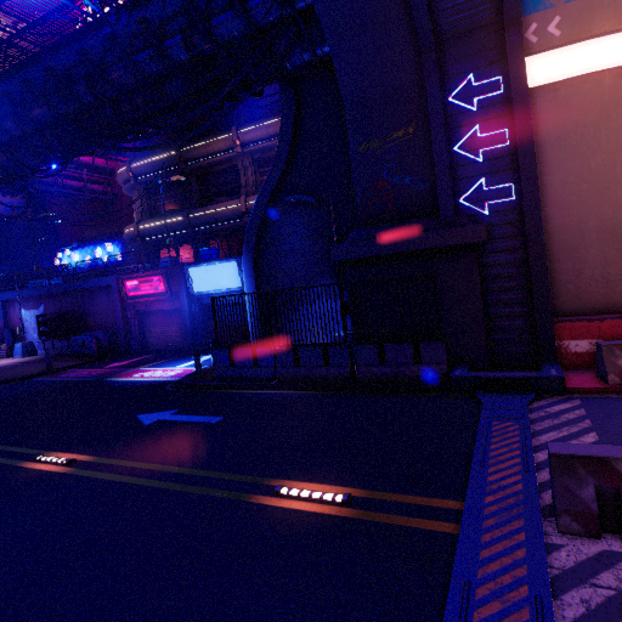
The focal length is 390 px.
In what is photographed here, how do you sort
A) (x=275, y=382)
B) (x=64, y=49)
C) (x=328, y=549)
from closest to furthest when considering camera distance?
(x=328, y=549), (x=275, y=382), (x=64, y=49)

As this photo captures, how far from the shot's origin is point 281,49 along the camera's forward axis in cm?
1250

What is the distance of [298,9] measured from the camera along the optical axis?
36.8ft

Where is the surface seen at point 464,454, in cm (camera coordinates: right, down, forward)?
(259, 238, 649)

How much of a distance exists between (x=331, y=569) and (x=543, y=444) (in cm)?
423

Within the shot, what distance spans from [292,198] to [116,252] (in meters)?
35.6

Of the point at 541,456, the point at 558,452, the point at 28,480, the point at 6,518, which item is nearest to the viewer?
the point at 558,452

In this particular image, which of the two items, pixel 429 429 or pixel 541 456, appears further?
pixel 429 429

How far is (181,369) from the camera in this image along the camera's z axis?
57.3 ft

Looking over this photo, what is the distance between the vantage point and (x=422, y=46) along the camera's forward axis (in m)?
9.85

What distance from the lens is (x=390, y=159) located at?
11.2 metres

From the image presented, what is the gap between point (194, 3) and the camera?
39.3ft

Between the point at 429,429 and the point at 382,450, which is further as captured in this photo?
the point at 429,429

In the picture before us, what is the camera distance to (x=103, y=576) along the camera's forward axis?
198 inches

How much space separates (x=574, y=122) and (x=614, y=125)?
94 centimetres

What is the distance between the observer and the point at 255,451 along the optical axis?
25.9 ft

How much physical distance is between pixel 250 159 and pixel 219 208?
12.9 feet

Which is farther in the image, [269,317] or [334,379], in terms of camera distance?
[269,317]

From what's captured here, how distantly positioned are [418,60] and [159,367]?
1621 centimetres

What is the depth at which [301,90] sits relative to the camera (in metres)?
15.4

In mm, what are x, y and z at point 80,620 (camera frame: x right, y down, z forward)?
(-2320, 3130, 4415)

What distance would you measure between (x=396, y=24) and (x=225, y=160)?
19248mm

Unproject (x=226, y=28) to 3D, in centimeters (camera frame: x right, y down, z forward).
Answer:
(-270, -916, 1218)
